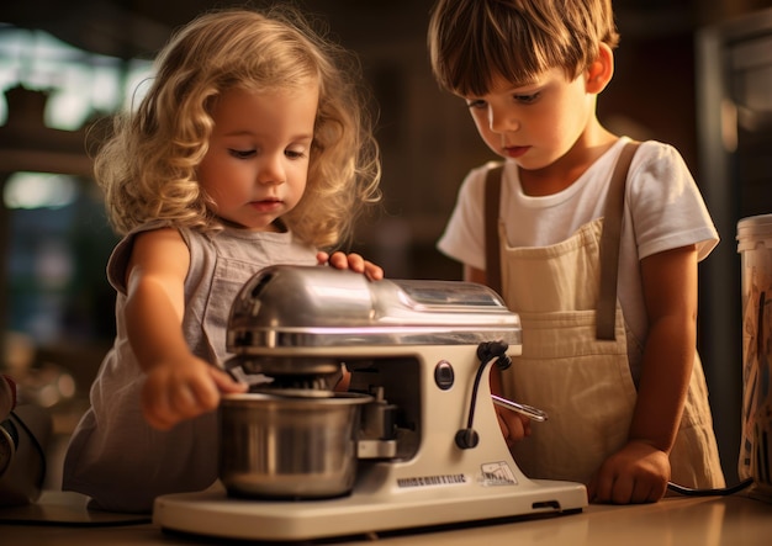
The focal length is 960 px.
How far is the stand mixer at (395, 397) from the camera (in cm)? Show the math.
Edge pixels: (155, 500), (586, 500)
Real size: about 37.1 cm
Size in pixels = 586 - 155 = 431 px
Depth = focal length * real size / size in pixels = 960 * 37.1 / 431 = 82.6 cm
